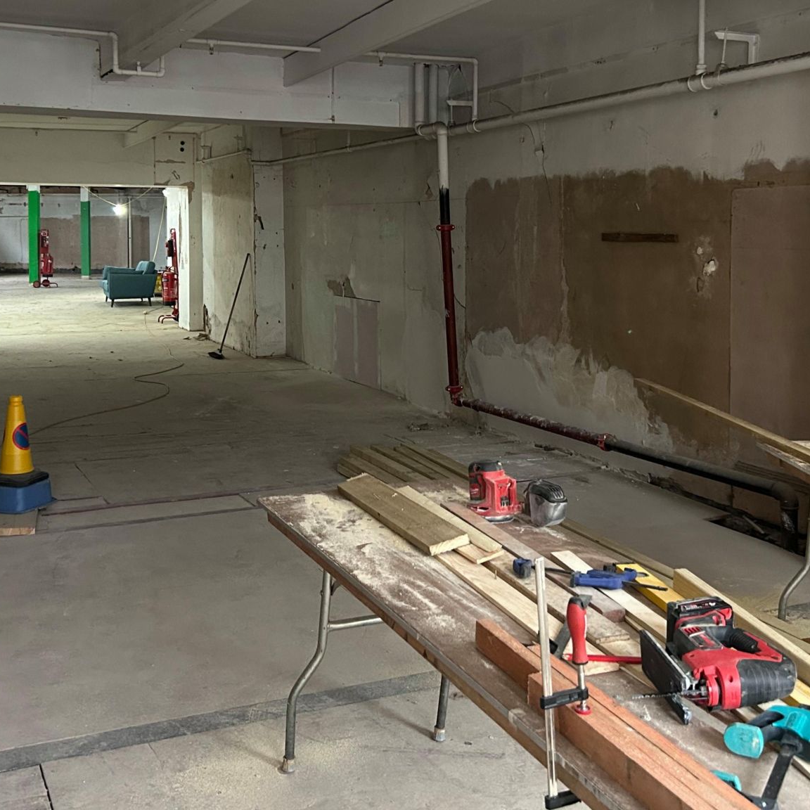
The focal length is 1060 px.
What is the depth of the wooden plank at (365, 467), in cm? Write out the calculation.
Opposite edges: (339, 458), (404, 485)
Physical size: about 41.0 cm
Apparent size = sqrt((404 - 339)^2 + (485 - 458)^2) = 70 px
Depth = focal length * physical size / apparent size = 1060 * 41.0 / 70 = 620.9 cm
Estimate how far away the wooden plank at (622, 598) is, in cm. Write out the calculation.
Opposite edges: (551, 552), (664, 633)
Physical size: about 27.2 cm
Apparent size = sqrt((664 - 551)^2 + (633 - 552)^2) = 139 px
Depth = focal length * physical size / apparent size = 1060 * 27.2 / 139 = 207.4 cm
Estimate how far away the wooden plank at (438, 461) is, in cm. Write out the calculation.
Opposite edges: (401, 444), (467, 475)
Physical size: about 42.6 cm
Apparent size = sqrt((467 - 401)^2 + (475 - 444)^2) = 73 px
Depth = focal length * physical size / apparent size = 1060 * 42.6 / 73 = 618.6 cm
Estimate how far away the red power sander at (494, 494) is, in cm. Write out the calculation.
Opposite edges: (494, 460), (494, 522)
Physical size: about 16.4 cm
Apparent size = 522 - 460 = 62 px
Depth = focal length * physical size / apparent size = 1060 * 16.4 / 62 = 280.4 cm
